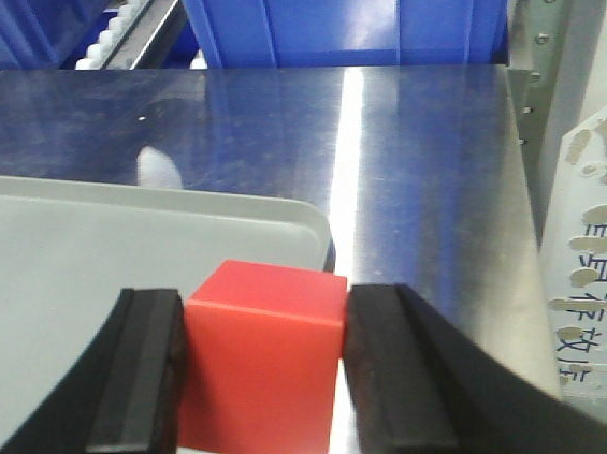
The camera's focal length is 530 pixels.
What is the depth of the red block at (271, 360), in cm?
10.6
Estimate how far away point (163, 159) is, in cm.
48.3
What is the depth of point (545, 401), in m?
0.077
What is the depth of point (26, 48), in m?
0.659
